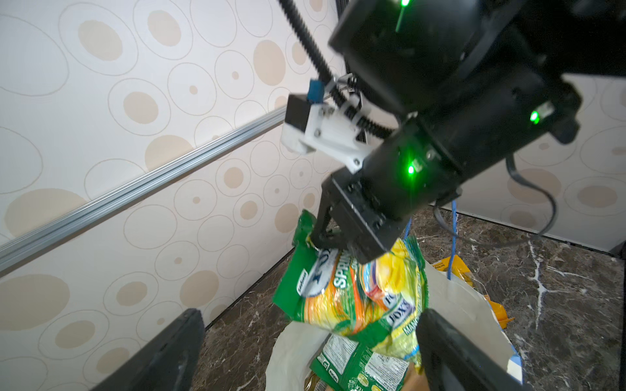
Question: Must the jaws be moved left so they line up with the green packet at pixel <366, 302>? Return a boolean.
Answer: false

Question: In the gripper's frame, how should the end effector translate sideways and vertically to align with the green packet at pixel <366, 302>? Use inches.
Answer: To center the green packet at pixel <366, 302> on the tool axis, the gripper moves 2.0 in to the right and 2.9 in down.

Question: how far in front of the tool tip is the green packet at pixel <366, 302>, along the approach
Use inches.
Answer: Projected onto the approach axis, the distance from the fingertips to the green packet at pixel <366, 302> comes to 2.7 in.

